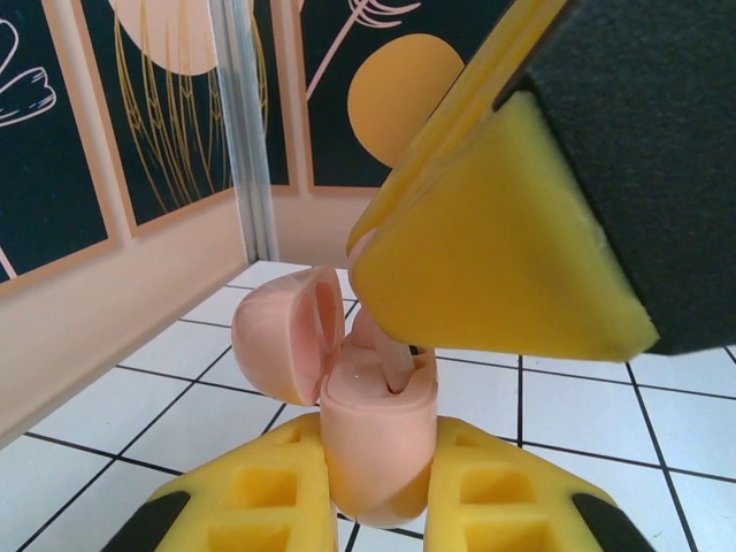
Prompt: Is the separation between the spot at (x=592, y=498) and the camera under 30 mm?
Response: no

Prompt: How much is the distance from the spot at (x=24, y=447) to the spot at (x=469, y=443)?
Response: Around 424 mm.

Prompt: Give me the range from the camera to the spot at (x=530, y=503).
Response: Somewhere near 65 mm.

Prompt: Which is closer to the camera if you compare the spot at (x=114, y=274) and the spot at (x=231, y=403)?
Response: It looks like the spot at (x=231, y=403) is nearer.

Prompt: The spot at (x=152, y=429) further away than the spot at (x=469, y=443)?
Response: yes

